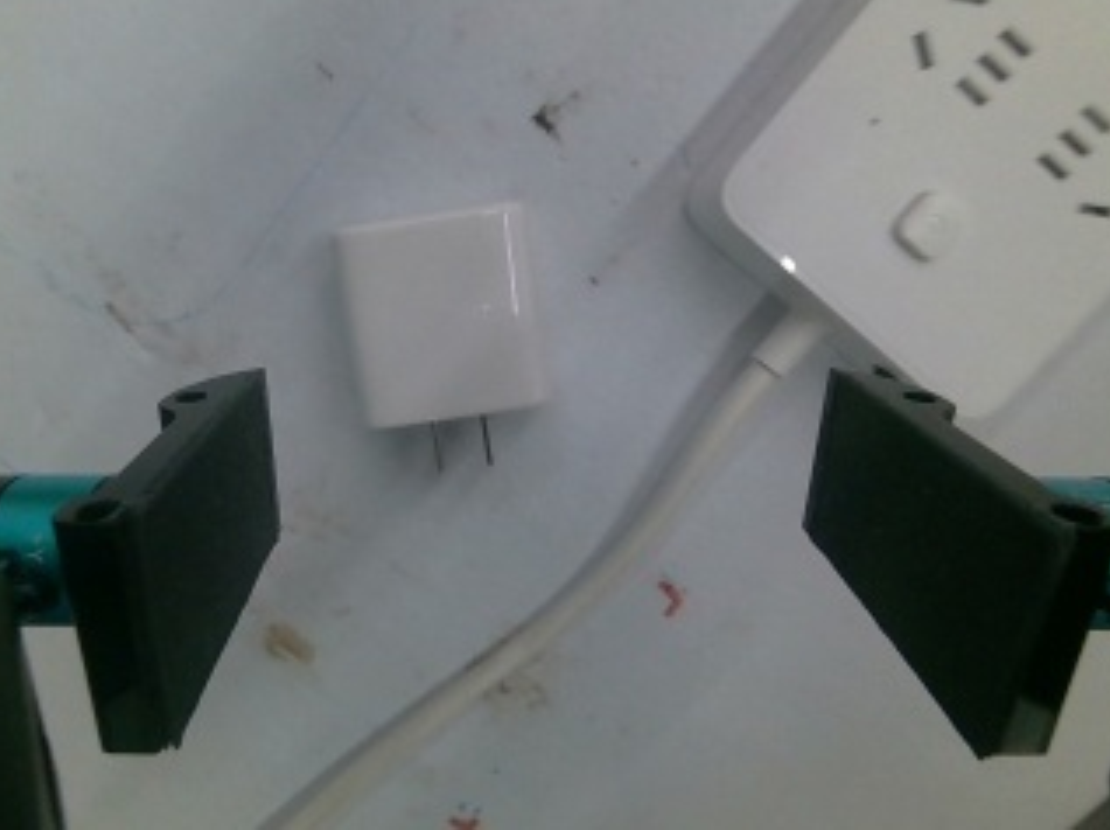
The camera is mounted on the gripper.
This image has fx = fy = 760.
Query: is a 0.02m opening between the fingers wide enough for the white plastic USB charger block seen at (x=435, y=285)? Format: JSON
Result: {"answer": false}
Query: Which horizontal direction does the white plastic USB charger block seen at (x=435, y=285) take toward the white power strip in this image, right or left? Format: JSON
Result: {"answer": "right"}
